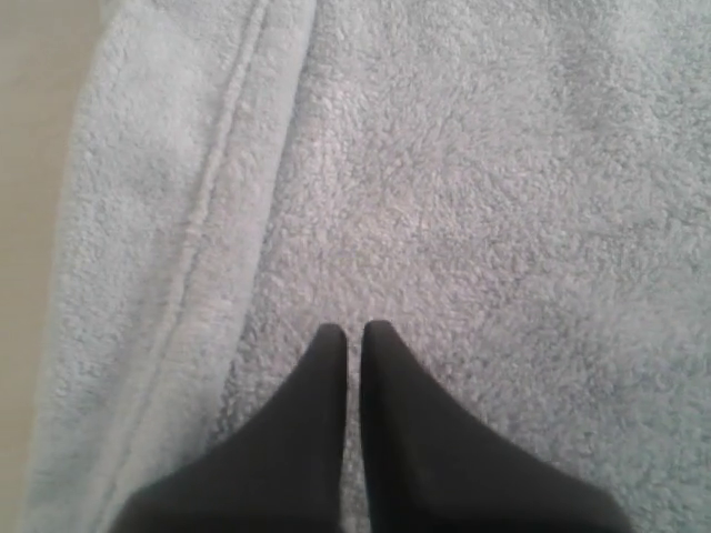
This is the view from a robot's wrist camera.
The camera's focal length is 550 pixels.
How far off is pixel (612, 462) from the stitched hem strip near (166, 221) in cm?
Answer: roughly 14 centimetres
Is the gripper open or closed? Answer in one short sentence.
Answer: The gripper looks closed or nearly closed, with only a thin gap between its fingertips.
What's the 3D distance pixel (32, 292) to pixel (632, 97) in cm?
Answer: roughly 20 centimetres
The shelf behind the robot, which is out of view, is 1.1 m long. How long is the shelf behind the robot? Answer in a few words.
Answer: 1.1 m long
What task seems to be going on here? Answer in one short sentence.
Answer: The gripper seems to be handling or folding a piece of fluffy cloth.
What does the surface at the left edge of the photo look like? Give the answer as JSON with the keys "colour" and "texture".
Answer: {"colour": "tan", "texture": "smooth"}
